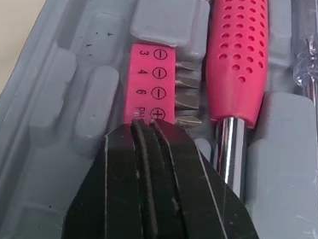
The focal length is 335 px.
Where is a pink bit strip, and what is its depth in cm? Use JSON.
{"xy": [153, 90], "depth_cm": 10.7}
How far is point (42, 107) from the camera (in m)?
0.105
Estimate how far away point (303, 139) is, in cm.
10.2
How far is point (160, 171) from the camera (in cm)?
6.5
